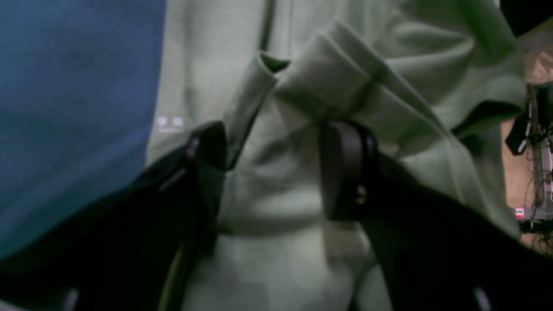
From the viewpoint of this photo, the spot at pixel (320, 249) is 10.8 centimeters away.
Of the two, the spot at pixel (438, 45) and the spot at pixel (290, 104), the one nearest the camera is the spot at pixel (290, 104).
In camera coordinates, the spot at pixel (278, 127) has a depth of 10.3 centimeters.
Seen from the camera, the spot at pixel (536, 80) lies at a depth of 111.4 centimeters.
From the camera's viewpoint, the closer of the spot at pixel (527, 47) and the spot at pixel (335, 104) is the spot at pixel (335, 104).
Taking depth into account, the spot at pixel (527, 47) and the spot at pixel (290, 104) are 168.8 centimeters apart.
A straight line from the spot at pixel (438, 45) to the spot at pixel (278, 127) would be 10.6 centimeters long.
